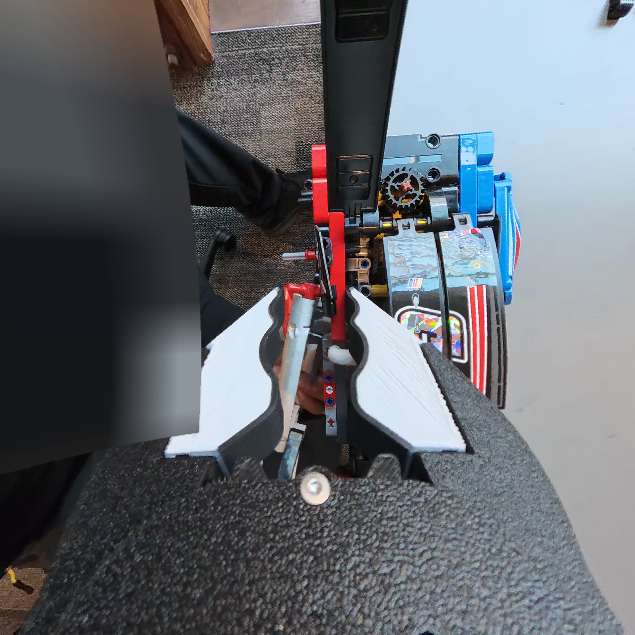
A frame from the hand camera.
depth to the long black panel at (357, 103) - 4 inches.
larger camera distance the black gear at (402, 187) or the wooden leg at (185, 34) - The wooden leg.
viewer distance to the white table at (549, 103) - 7 inches.
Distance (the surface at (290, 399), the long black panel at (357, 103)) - 5 inches.
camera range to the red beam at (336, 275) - 5 inches.
